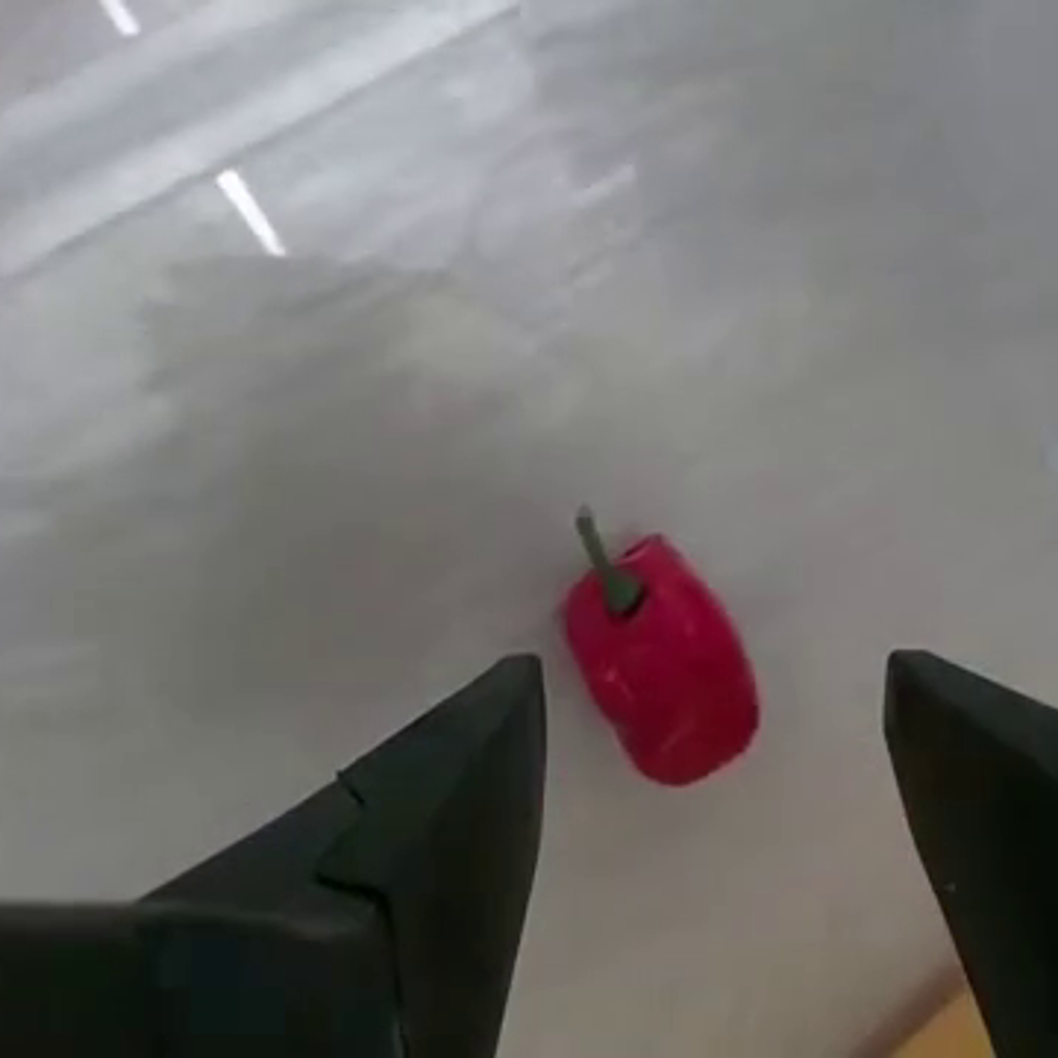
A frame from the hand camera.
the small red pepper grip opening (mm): 21
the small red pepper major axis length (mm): 43
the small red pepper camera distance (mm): 129
